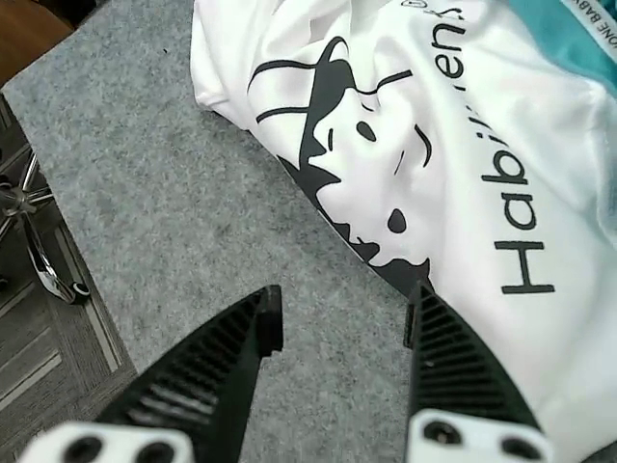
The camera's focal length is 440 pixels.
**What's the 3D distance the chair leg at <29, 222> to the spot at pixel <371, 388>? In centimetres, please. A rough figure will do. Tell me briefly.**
Roughly 153 centimetres.

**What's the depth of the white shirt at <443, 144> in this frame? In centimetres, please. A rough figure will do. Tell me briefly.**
15 centimetres from the camera.

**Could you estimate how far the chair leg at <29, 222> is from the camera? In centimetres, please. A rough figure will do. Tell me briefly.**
143 centimetres.

